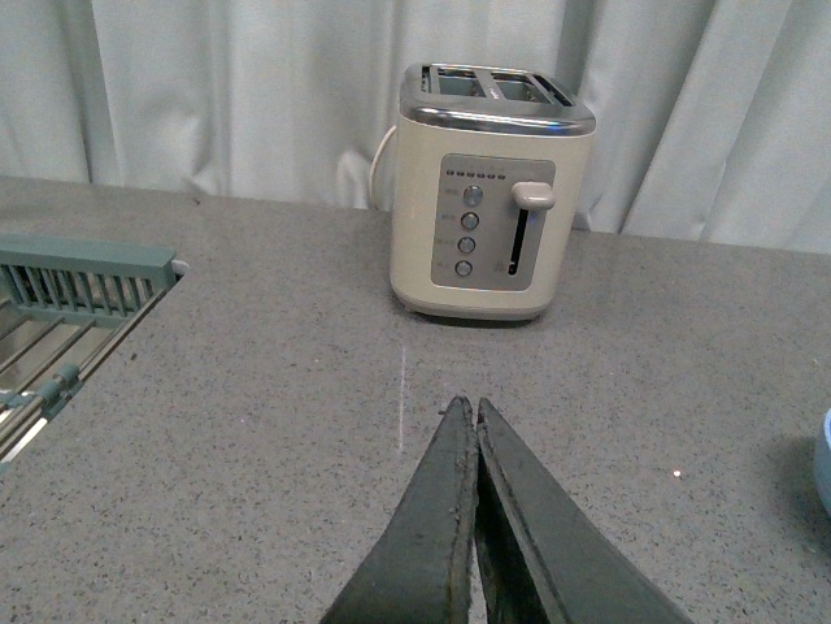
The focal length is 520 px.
Operator: The cream toaster — how wide is it in reality (cm)?
Robot: 14.4 centimeters
Operator: I want to know how far the dish rack is from the camera. (in cm)
Robot: 57.9 centimeters
Operator: Estimate the camera's range to the cream toaster. (in cm)
Robot: 37.7 centimeters
